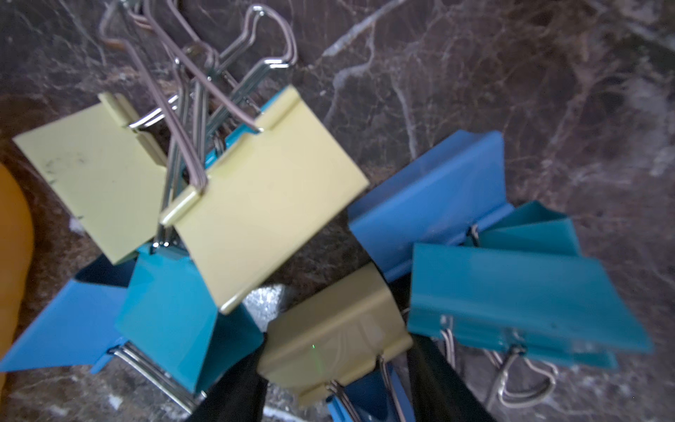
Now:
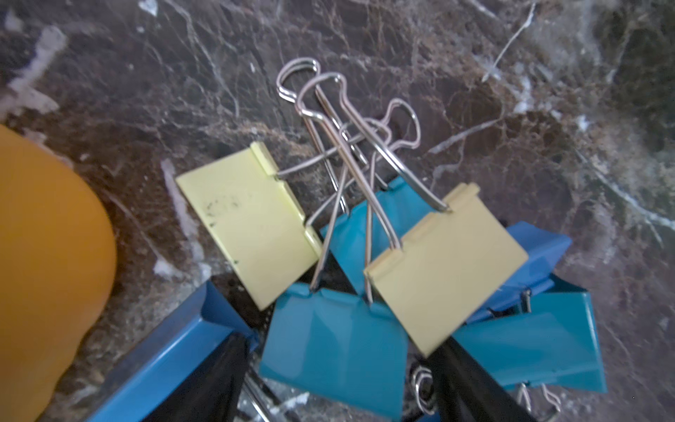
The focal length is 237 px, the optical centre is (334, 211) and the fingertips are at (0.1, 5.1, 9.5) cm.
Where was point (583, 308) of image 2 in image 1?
[565, 242]
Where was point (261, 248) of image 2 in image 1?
[108, 202]
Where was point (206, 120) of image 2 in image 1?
[79, 76]
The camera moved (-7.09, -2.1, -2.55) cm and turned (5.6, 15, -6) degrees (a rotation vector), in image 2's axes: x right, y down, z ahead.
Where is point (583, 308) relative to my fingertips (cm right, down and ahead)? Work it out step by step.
Same point in image 1: (565, 242)
Lens distortion: small
Corrected for the turn = (565, 242) rotated by (-5.6, -15, 6) degrees = (465, 276)
Shift in x = 465 - 583 = -118 px
Pixels from centre = 465 - 334 = 131 px
Depth = (focal length · move right - pixels from centre · move ahead) / shift = (237 · (-7.09) - 131 · (-2.55)) / (-118) = (-1680.33 - (-334.05)) / (-118) = -1346.28 / (-118) = 11.4 cm
Right of the camera ≈ 12.0 cm
Down from the camera ≈ 4.3 cm
From the fingertips = (right, down, depth) - fingertips = (12.0, 4.3, 11.4) - (0.1, 5.1, 9.5) = (11.9, -0.8, 1.9) cm
Would the fingertips close on that exact spot? no
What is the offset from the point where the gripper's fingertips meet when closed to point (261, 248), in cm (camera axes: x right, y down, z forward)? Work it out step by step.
Same point in image 1: (108, 202)
Lens distortion: small
Corrected for the turn = (108, 202) rotated by (-5.6, -15, 6) degrees = (-51, 190)
Shift in x = -51 - 261 = -312 px
Pixels from centre = -51 - 334 = -385 px
Depth = (focal length · move right - pixels from centre · move ahead) / shift = (237 · (-7.09) - (-385) · (-2.55)) / (-312) = (-1680.33 - 981.75) / (-312) = -2662.08 / (-312) = 8.5 cm
Right of the camera = (x - centre x) · depth / focal length = (261 - 334) · 8.5 / 237 = -2.6 cm
Down from the camera = (y - centre y) · depth / focal length = (248 - 211) · 8.5 / 237 = 1.3 cm
From the fingertips = (right, down, depth) - fingertips = (-2.6, 1.3, 8.5) - (0.1, 5.1, 9.5) = (-2.7, -3.8, -1.0) cm
Would the fingertips close on that exact spot? no
